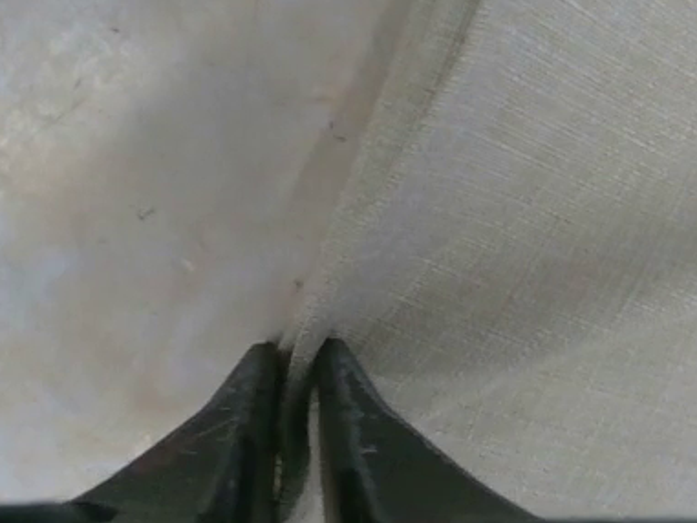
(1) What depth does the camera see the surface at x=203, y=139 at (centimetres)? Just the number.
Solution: 13.7
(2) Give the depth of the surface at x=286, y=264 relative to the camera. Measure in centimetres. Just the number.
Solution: 14.6
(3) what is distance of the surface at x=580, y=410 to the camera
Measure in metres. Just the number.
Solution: 0.167
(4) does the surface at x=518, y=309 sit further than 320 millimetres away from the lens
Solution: No
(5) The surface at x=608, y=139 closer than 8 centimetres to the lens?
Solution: No
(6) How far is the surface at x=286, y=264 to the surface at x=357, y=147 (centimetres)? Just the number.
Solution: 2.5
